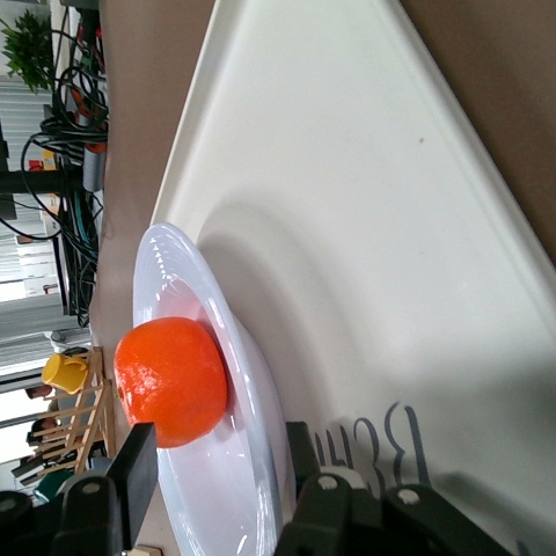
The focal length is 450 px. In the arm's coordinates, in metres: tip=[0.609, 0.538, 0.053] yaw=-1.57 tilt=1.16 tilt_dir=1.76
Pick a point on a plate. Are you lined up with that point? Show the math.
Plate: pixel (249, 400)
Where the gripper would land if lowered vertically: (324, 412)
Offset right in the image ≈ 0.003 m
Offset up in the image ≈ 0.016 m
Image right, in the arm's axes = (cos(yaw), sin(yaw)) = (cos(-1.57), sin(-1.57)) = (0.001, -1.000)
Image up, in the arm's axes = (-sin(yaw), cos(yaw)) = (1.000, 0.001)
Move = offset right · image right + offset up · image up = 0.003 · (0.001, -1.000) + 0.016 · (1.000, 0.001) = (0.016, -0.003) m
Goal = tip + move = (0.609, 0.538) + (0.016, -0.003) = (0.625, 0.535) m
Length of the move = √(0.016² + (-0.003)²) = 0.016 m
Lined up (within 0.02 m)? 0.016 < 0.02, so yes
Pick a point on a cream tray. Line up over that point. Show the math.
Cream tray: pixel (374, 232)
Where the gripper would land if lowered vertically: (324, 412)
Offset right in the image ≈ 0.023 m
Offset up in the image ≈ 0.077 m
Image right, in the arm's axes = (cos(yaw), sin(yaw)) = (cos(-1.57), sin(-1.57)) = (0.001, -1.000)
Image up, in the arm's axes = (-sin(yaw), cos(yaw)) = (1.000, 0.001)
Move = offset right · image right + offset up · image up = 0.023 · (0.001, -1.000) + 0.077 · (1.000, 0.001) = (0.077, -0.023) m
Goal = tip + move = (0.609, 0.538) + (0.077, -0.023) = (0.686, 0.515) m
Length of the move = √(0.077² + (-0.023)²) = 0.080 m
Lined up before moving (within 0.02 m)? 0.080 ≥ 0.02, so no
